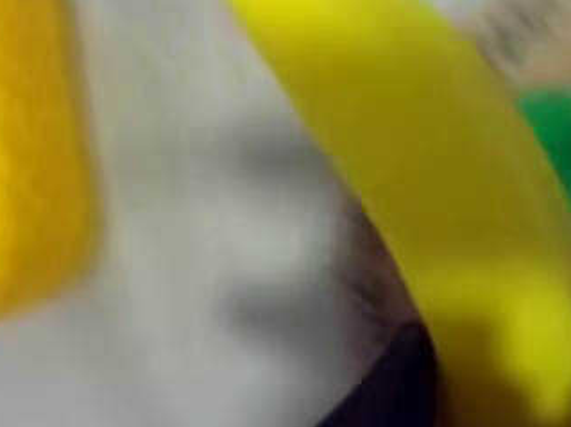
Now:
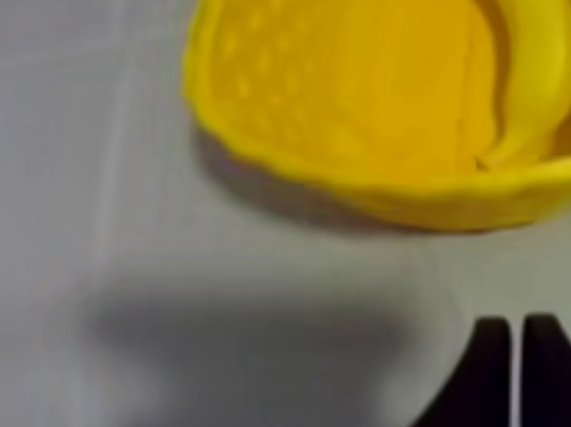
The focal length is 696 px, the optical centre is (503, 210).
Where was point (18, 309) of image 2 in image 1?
out of view
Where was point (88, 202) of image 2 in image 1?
out of view
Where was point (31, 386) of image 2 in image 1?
out of view
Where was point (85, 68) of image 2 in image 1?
out of view
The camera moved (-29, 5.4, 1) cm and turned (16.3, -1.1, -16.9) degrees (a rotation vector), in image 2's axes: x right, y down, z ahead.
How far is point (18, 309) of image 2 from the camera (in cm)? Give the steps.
Same point in image 1: out of view, so can't triangulate
Depth by eye ≈ 32.2 cm
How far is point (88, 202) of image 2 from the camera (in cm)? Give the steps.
Same point in image 1: out of view, so can't triangulate
Depth by eye ≈ 33.8 cm
